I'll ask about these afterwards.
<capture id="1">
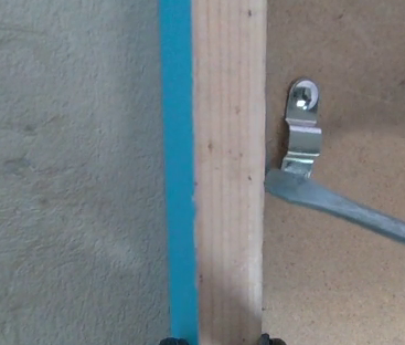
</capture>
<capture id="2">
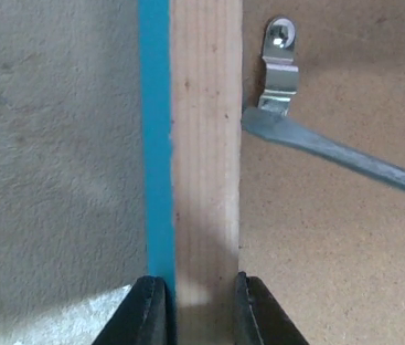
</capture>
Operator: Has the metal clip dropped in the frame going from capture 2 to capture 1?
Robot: yes
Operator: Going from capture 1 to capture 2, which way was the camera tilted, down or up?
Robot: down
